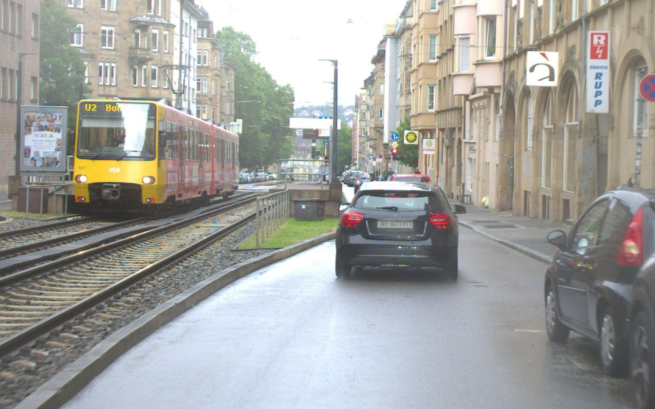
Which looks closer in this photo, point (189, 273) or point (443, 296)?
point (443, 296)

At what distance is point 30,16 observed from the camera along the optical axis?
76.8 m

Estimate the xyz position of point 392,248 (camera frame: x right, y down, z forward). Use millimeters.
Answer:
(898, 598, 20046)

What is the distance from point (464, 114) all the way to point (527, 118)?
22.9 meters

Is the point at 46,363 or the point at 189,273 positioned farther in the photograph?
the point at 189,273

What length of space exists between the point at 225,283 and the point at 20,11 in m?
57.9

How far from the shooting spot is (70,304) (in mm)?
17379

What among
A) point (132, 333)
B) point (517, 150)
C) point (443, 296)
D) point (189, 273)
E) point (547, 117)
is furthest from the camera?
point (517, 150)

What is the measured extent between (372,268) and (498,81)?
3843 centimetres

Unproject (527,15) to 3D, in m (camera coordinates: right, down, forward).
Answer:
(7.50, -7.01, 54.44)

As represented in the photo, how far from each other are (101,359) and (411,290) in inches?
375

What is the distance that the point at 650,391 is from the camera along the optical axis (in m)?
9.22

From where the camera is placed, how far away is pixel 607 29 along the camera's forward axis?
3690 cm

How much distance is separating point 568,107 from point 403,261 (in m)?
23.4

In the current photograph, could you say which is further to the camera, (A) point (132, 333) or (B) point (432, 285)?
(B) point (432, 285)

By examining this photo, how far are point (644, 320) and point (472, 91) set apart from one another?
59.8 metres

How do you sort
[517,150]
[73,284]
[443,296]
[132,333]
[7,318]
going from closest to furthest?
[132,333] < [7,318] < [443,296] < [73,284] < [517,150]

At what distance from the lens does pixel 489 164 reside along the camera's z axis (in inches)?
2564

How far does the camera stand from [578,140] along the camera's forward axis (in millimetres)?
42209

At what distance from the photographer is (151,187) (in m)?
43.1

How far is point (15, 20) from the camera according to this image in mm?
71960

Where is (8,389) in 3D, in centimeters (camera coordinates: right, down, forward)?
(-227, 131, 1044)

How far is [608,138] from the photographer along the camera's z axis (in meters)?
37.8
